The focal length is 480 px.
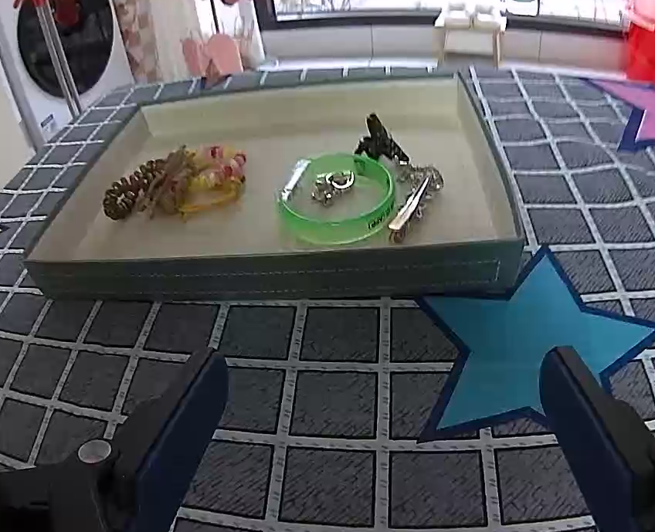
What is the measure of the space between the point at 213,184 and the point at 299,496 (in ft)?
0.69

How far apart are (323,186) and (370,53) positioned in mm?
1855

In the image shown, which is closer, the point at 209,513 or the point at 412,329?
the point at 209,513

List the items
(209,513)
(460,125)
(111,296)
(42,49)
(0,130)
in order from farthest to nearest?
(42,49) > (0,130) > (460,125) > (111,296) > (209,513)

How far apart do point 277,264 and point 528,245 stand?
143mm

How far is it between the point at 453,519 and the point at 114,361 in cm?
18.3

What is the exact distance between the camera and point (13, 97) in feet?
3.98

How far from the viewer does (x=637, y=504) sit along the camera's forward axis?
2.30 inches

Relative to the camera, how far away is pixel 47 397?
8.69 inches

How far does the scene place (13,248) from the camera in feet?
1.06

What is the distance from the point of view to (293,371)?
0.22 m

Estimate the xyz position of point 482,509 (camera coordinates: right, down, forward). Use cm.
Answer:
(5.7, 9.6, 16.0)

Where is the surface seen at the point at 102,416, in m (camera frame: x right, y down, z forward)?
(-0.114, 0.076, 0.211)

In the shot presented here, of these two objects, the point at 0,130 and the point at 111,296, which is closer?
the point at 111,296

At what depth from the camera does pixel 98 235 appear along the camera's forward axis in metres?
0.31

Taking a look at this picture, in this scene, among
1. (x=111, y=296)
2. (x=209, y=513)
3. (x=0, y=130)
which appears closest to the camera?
(x=209, y=513)

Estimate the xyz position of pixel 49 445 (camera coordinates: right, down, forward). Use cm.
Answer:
(-14.3, 9.2, 20.0)

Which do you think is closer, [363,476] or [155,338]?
[363,476]

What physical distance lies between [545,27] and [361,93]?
5.783ft

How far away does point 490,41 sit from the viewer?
1645mm

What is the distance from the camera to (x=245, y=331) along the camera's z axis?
24.1 centimetres

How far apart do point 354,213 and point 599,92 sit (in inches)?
11.56

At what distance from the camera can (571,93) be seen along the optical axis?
38.6cm
